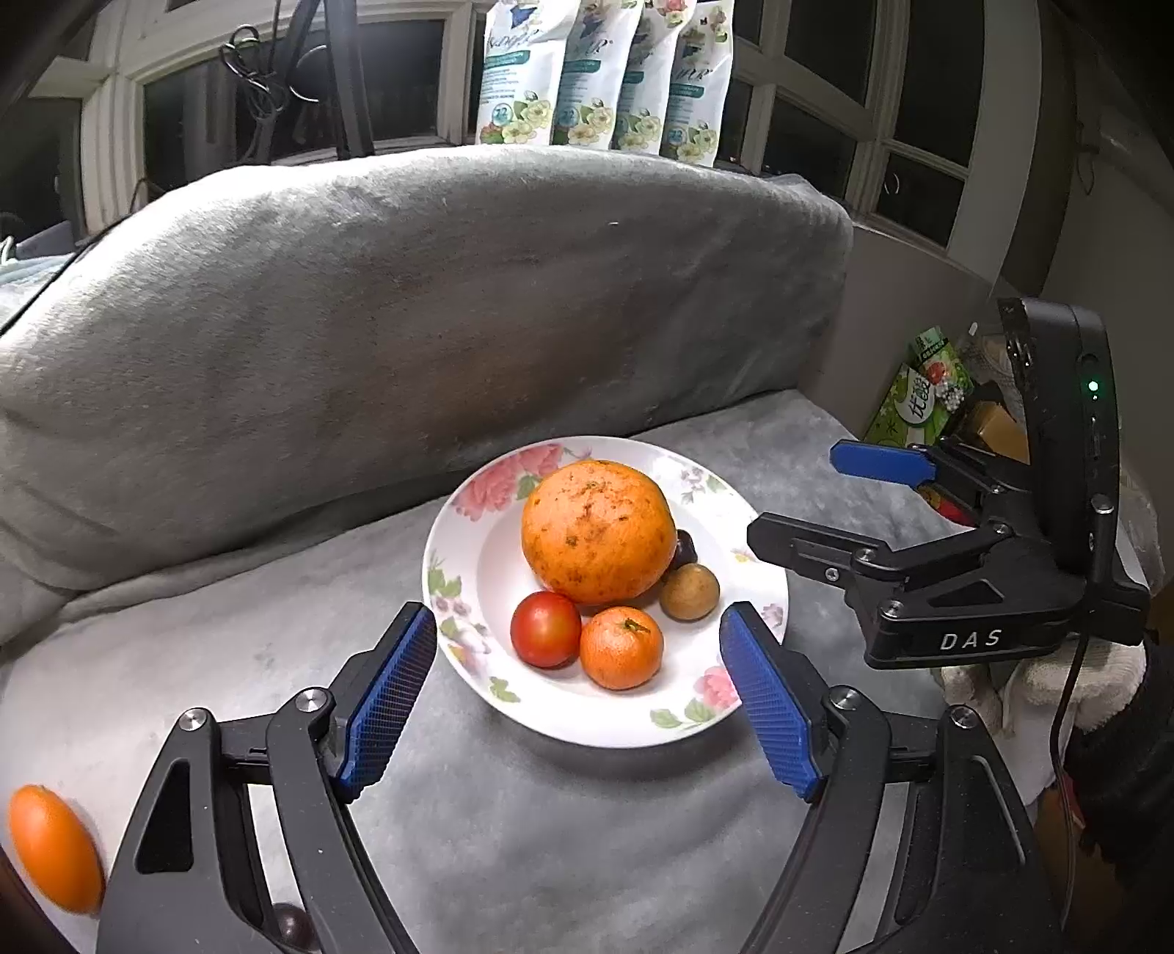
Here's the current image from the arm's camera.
Q: Given a 7 cm finger opening, is the red tomato at (544, 627) too wide? Format: JSON
A: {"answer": false}
Q: In the wrist camera's frame, what's the left/right, up/down and forward/back translation from the red tomato at (544, 627) to the orange fruit at (621, 643)? I need it in cm. Count right and down and forward as positive. Format: JSON
A: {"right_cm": 3.2, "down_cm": 0.4, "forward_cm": -0.8}
